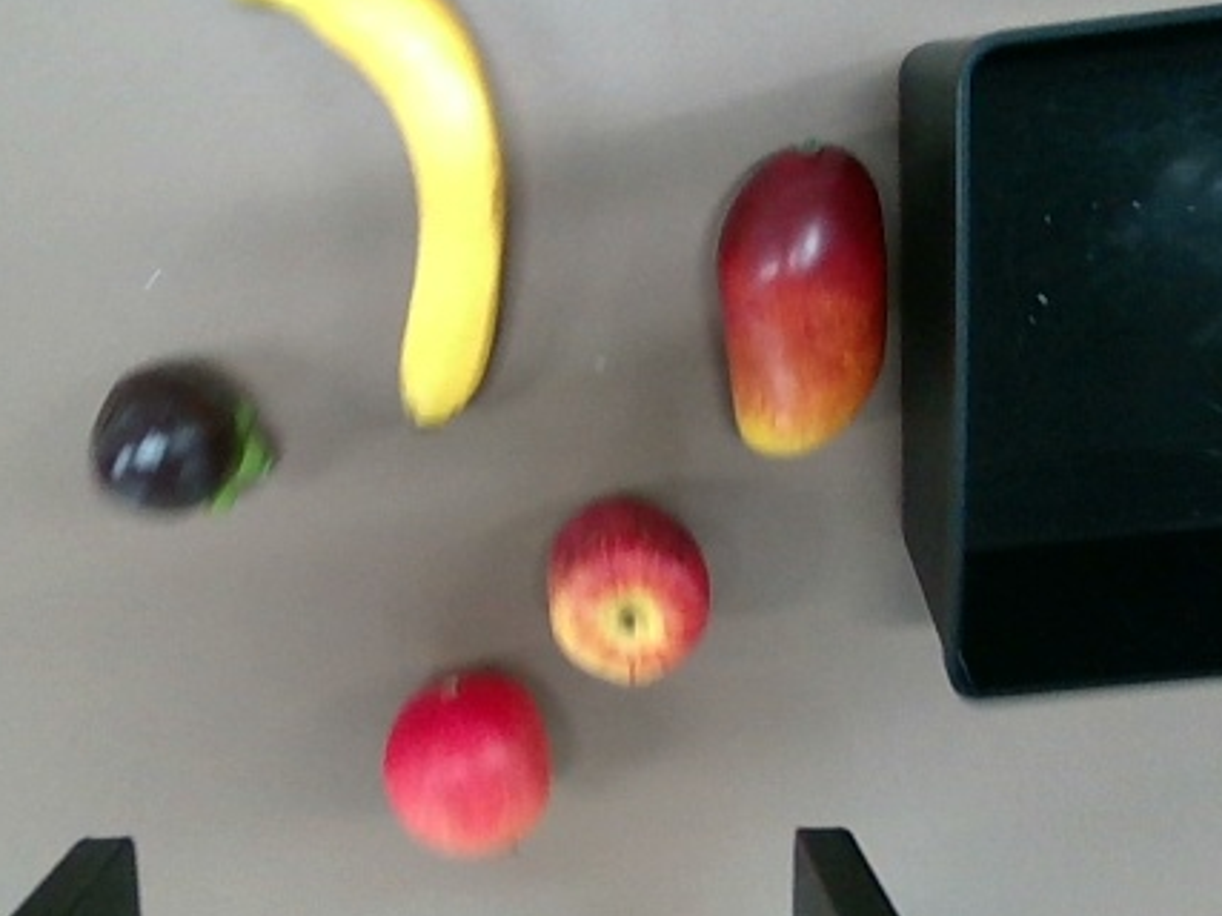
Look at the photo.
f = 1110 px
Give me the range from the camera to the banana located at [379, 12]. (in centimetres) 39.1 cm
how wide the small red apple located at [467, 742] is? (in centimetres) 7.3 cm
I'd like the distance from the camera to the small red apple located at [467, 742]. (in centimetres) 48.2 cm
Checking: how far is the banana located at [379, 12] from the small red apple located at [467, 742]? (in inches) 11.7 in
